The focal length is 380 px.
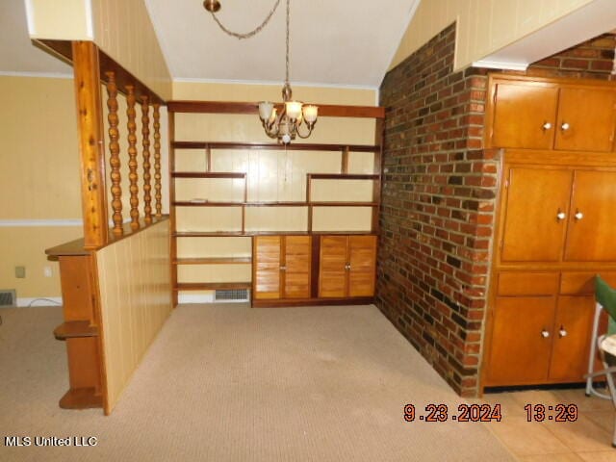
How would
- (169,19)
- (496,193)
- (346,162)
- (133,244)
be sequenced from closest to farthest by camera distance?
(496,193), (133,244), (169,19), (346,162)

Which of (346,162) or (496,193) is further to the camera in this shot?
(346,162)

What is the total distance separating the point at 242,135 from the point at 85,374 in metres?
2.88

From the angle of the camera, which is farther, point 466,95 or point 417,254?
point 417,254

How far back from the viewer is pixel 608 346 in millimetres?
2090

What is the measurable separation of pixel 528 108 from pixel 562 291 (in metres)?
1.25

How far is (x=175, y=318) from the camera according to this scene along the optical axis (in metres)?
3.99

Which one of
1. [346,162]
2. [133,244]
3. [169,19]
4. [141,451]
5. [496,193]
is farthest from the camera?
[346,162]

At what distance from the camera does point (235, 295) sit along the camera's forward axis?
451 centimetres

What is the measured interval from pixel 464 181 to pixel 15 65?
14.6 feet

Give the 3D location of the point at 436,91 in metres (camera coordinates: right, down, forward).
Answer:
(1.00, -1.08, 2.98)

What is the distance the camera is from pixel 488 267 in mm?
2498

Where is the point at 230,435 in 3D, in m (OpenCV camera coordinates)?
(-0.44, 1.17, 2.19)

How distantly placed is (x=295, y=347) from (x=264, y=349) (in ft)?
0.88

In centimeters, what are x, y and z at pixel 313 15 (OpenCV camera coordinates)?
(5, -194, 346)

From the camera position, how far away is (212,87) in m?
4.33

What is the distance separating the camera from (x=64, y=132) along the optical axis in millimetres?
4148

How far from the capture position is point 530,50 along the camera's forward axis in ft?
7.22

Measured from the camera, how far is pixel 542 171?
2.47 m

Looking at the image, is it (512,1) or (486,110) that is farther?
(486,110)

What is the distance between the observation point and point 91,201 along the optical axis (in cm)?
228

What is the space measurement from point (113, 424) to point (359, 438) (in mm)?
1454

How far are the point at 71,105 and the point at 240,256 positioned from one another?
8.05 ft
